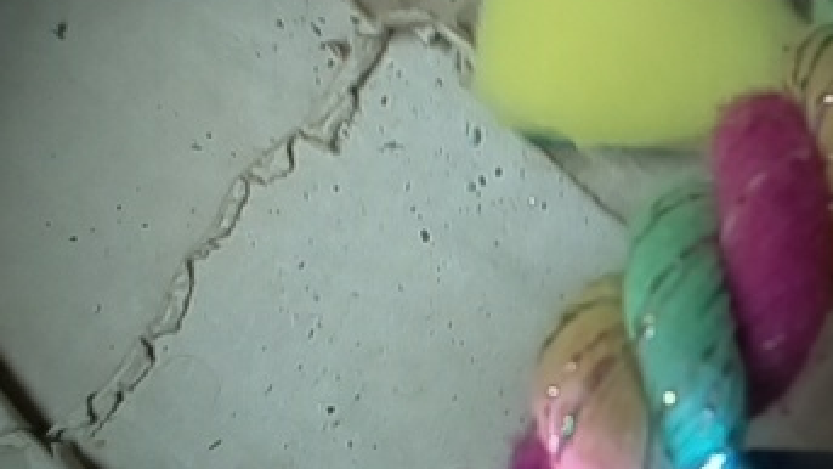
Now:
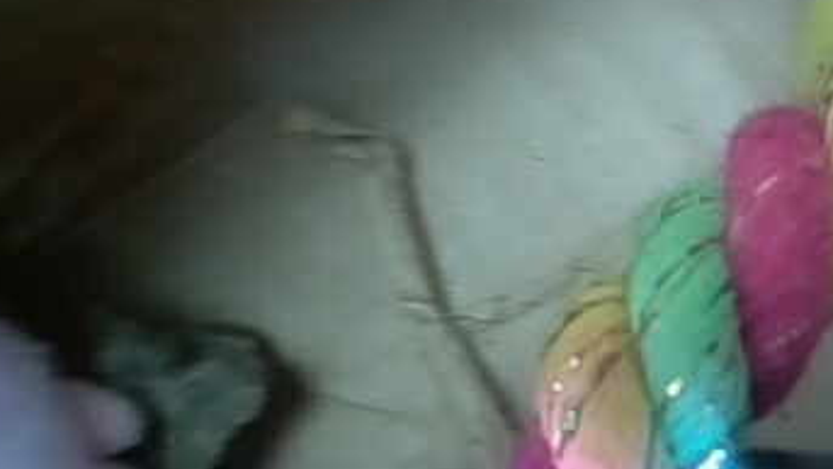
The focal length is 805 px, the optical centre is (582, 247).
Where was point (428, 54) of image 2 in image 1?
out of view
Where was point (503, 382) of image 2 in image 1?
out of view
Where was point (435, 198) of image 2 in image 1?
out of view
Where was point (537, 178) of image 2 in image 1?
[60, 256]
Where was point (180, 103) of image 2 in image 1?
out of view
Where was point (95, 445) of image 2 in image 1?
out of view
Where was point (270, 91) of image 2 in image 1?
out of view
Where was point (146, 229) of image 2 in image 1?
out of view
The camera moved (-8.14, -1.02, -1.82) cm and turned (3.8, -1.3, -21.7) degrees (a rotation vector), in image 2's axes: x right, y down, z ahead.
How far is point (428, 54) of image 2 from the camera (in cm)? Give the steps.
Same point in image 1: out of view, so can't triangulate
Depth ≈ 17.2 cm
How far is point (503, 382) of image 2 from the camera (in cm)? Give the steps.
Same point in image 1: out of view, so can't triangulate
Depth ≈ 16.3 cm
